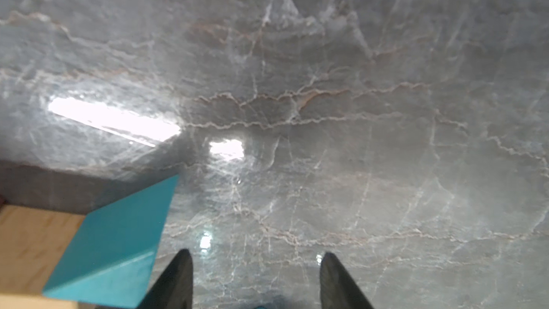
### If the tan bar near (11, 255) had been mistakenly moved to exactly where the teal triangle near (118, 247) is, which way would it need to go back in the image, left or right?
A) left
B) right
A

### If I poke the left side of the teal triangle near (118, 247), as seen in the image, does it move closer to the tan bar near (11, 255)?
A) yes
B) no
B

